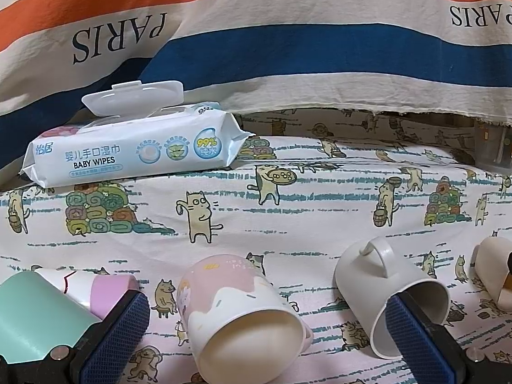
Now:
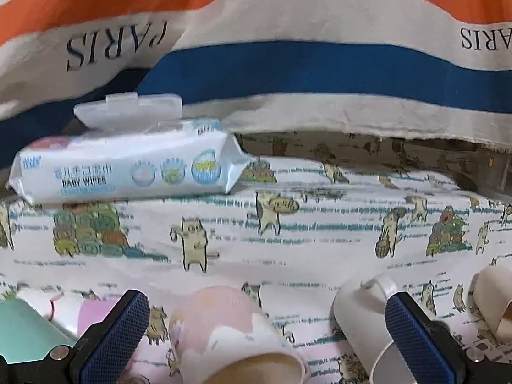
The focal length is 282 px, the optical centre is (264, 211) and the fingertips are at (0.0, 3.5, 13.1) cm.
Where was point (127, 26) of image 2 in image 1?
[128, 20]
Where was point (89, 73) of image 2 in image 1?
[94, 65]
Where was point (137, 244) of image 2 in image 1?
[145, 220]
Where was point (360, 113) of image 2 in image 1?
[352, 90]
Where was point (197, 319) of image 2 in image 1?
[201, 283]
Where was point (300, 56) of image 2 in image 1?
[292, 38]
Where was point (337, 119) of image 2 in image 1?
[331, 96]
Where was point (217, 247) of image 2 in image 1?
[220, 218]
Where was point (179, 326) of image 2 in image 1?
[186, 293]
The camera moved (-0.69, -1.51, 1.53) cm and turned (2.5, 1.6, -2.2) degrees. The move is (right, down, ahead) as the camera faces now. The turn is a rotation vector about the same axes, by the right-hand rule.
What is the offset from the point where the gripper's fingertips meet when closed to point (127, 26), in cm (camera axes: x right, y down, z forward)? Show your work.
Match in image 1: (128, 20)
Lens distortion: too large to triangulate
Depth by eye ≈ 20.7 cm
Right of the camera ≈ -13.4 cm
Down from the camera ≈ -18.0 cm
Offset = (right, down, depth) - fingertips = (-13.4, -18.0, 20.7) - (0.0, 3.5, 13.1) = (-13.4, -21.5, 7.6) cm
If I closed now, would that point be between the fingertips? no
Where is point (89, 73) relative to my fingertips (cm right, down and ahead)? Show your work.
Match in image 1: (94, 65)
Lens distortion: too large to triangulate
Depth by eye ≈ 20.7 cm
Right of the camera ≈ -16.8 cm
Down from the camera ≈ -13.2 cm
Offset = (right, down, depth) - fingertips = (-16.8, -13.2, 20.7) - (0.0, 3.5, 13.1) = (-16.8, -16.7, 7.6) cm
If I closed now, would that point be between the fingertips? no
